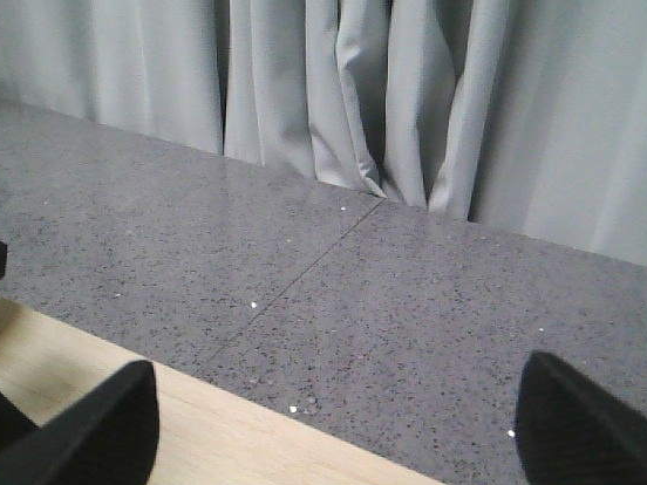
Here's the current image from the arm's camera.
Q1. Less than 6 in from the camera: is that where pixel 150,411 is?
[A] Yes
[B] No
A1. A

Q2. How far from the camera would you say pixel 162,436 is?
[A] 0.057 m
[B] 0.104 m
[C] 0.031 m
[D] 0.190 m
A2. B

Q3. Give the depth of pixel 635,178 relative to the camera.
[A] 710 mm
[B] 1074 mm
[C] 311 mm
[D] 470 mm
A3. D

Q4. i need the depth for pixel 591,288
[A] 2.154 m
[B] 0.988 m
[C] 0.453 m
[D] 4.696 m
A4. C

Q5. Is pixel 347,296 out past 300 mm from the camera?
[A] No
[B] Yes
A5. B

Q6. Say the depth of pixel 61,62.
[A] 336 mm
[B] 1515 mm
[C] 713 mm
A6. C

